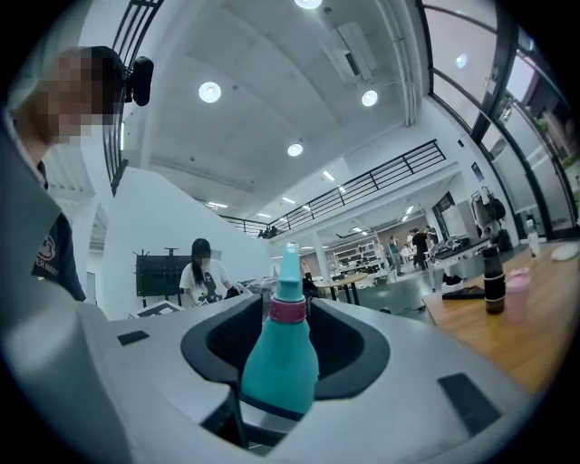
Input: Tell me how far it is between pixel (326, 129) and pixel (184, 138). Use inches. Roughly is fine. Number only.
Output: 172
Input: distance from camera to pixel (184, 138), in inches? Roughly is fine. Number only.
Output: 117
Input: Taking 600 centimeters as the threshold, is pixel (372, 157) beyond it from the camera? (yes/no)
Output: No
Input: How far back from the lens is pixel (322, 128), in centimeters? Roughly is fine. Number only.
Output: 369
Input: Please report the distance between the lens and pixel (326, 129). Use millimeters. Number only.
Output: 3733
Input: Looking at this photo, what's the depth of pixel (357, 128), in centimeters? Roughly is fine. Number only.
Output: 367
